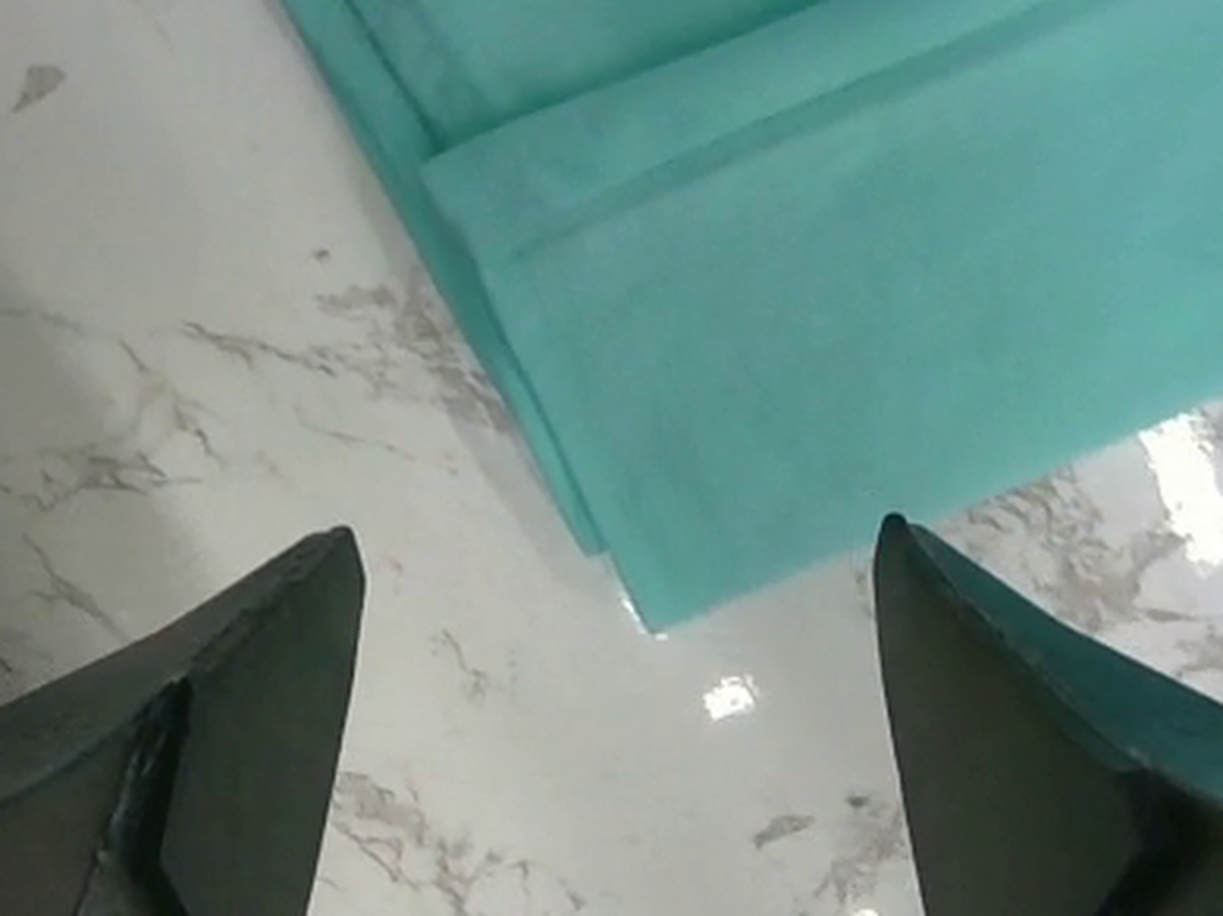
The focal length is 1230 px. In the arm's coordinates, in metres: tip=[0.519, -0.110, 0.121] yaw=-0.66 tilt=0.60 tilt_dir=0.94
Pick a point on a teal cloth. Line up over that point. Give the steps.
Teal cloth: at (895, 67)
Spot straight below the gripper: (624, 355)
Gap right in the picture: about 0.052 m
Gap up in the picture: about 0.055 m
Picture right, in the arm's axes = (cos(yaw), sin(yaw)) = (cos(-0.66), sin(-0.66)) = (0.790, -0.613)
Picture up, in the arm's axes = (-sin(yaw), cos(yaw)) = (0.613, 0.790)
Move = gap right * picture right + gap up * picture up = 0.052 * (0.790, -0.613) + 0.055 * (0.613, 0.790) = (0.075, 0.012) m
New position = tip + move = (0.519, -0.110) + (0.075, 0.012) = (0.594, -0.098) m
Length of the move = sqrt(0.075^2 + 0.012^2) = 0.076 m
Lined up to begin with (within 0.02 m)? 0.076 >= 0.02, so no
